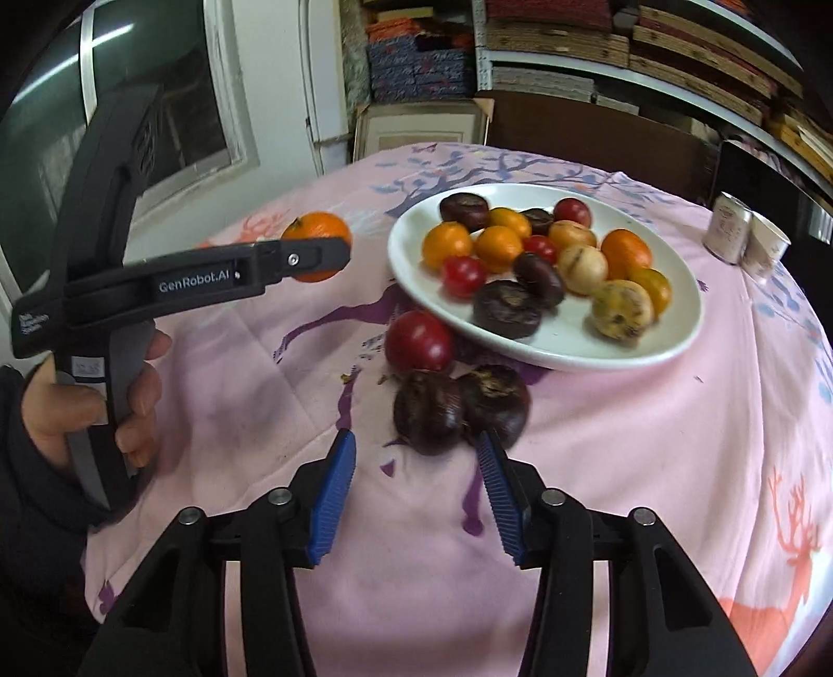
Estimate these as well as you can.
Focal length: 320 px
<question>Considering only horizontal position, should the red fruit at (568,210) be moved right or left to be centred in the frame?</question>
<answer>left</answer>
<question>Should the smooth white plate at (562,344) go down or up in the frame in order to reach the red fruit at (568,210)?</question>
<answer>up</answer>
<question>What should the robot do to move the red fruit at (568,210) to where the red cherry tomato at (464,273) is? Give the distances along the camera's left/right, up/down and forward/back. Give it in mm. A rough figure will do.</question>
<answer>left 109, down 81, back 50</answer>
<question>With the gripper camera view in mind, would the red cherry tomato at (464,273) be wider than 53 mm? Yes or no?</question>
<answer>no</answer>
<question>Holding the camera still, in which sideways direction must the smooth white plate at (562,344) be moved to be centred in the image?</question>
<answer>left</answer>
